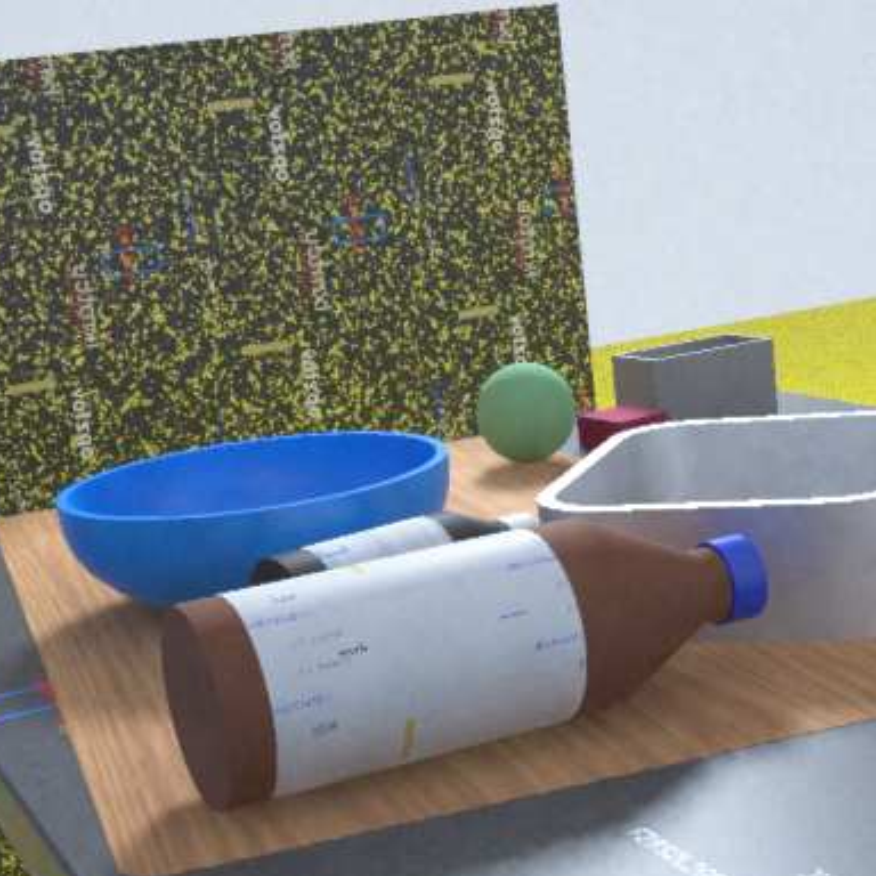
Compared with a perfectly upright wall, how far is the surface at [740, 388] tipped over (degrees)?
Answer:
0°.
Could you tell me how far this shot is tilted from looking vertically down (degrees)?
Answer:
80°.
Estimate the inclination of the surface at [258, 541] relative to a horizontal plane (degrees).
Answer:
81°.
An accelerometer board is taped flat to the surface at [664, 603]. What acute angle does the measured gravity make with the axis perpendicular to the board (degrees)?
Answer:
80°.
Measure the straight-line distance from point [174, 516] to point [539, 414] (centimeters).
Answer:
33.0 centimetres.
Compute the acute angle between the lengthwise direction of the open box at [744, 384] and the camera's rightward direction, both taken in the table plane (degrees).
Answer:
25°.
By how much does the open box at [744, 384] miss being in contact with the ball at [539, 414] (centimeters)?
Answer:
5.2 centimetres.
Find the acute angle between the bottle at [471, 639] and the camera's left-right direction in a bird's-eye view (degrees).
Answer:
24°.
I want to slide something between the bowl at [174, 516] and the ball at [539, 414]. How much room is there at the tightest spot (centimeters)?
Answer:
15.4 centimetres.
